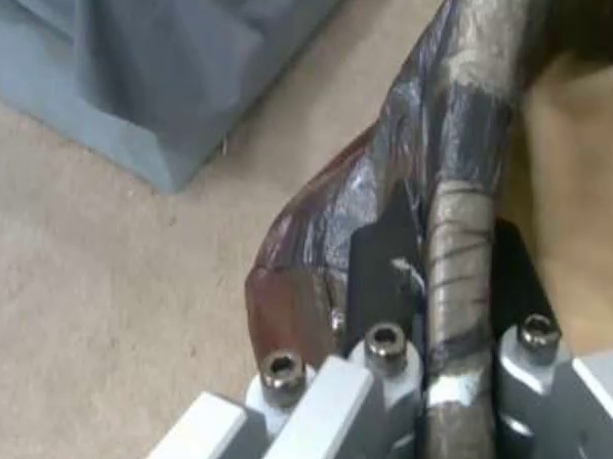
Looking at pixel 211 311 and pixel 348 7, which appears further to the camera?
pixel 348 7

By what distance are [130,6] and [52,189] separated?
0.984 feet

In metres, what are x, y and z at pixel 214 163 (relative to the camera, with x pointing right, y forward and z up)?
(-0.115, 0.663, 0.063)

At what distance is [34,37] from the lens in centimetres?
60.3

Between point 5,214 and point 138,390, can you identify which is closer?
point 138,390

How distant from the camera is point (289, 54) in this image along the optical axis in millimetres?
726

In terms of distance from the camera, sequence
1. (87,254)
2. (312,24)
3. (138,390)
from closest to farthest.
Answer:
(138,390)
(87,254)
(312,24)

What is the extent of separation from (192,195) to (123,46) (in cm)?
19.2

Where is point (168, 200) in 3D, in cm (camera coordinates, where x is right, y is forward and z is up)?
(-16.6, 64.0, 2.6)

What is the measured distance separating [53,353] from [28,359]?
0.085 feet

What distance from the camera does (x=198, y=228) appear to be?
1.997 feet

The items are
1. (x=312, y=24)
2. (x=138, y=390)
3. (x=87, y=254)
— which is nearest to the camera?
(x=138, y=390)

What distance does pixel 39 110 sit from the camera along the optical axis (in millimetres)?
719

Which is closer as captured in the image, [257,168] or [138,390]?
[138,390]

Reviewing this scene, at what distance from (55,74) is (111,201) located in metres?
0.127

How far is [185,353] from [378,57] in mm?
427

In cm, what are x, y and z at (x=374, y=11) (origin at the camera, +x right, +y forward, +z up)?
(11.3, 80.9, 26.5)

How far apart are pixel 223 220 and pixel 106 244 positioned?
137 millimetres

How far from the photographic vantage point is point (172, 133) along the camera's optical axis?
0.563 meters

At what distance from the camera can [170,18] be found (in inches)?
18.17

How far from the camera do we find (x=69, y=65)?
0.592 metres

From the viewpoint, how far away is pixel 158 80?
49.7 centimetres

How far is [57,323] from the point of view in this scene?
1.846 feet
